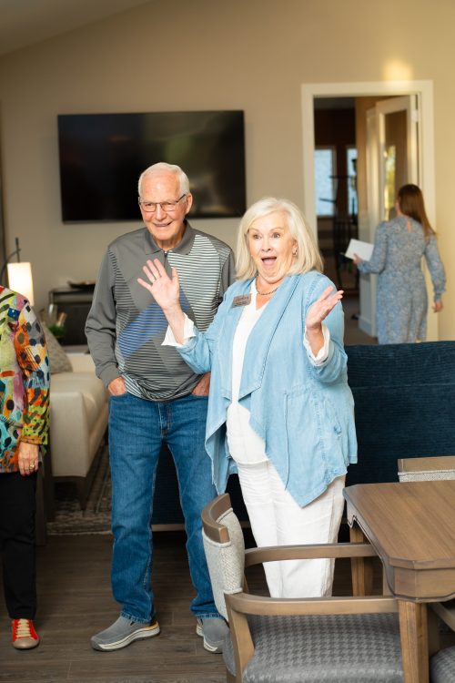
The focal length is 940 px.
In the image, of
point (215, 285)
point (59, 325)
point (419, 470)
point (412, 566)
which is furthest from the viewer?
point (59, 325)

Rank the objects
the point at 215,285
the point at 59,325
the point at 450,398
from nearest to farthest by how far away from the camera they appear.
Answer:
the point at 215,285 < the point at 450,398 < the point at 59,325

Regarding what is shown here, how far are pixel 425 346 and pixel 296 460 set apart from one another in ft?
5.04

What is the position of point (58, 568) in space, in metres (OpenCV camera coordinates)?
(-0.71, 0.96, 3.95)

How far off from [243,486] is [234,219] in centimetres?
610

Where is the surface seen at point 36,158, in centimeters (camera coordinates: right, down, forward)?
(-170, -162, 834)

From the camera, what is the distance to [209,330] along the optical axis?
2721 mm

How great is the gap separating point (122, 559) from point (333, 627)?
1.11 meters

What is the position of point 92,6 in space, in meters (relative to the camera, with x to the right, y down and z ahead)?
(-1.12, -2.77, 7.77)

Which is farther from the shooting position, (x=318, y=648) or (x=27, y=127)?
(x=27, y=127)

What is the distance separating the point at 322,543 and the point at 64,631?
130 centimetres

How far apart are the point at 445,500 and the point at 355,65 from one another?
22.3 feet

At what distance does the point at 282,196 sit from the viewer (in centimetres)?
838

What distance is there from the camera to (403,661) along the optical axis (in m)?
1.91

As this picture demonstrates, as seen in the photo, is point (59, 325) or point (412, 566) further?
point (59, 325)

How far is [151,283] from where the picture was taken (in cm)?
293

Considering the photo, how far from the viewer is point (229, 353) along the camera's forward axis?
253 centimetres

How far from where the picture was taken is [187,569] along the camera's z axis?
3.92 m

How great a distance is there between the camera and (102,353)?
302 cm

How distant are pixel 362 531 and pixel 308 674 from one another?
43 cm

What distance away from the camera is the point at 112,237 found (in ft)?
27.8

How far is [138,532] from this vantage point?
10.1ft
